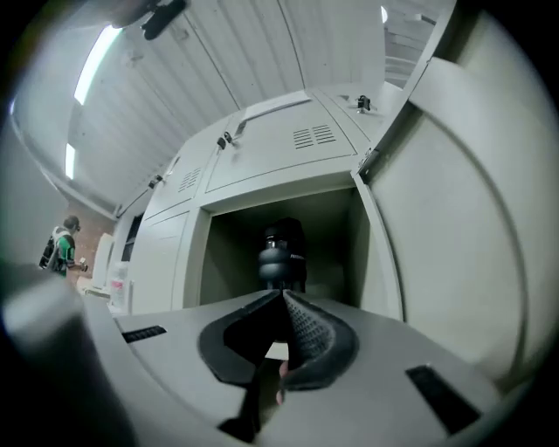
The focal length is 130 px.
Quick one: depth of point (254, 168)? Roughly 21.0 cm.
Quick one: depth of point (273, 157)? Roughly 20.9 cm.
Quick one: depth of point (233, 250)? Roughly 27.3 cm.
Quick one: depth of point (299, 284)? Roughly 19.1 cm.
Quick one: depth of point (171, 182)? Roughly 32.0 cm.
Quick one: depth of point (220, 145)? Roughly 23.6 cm.
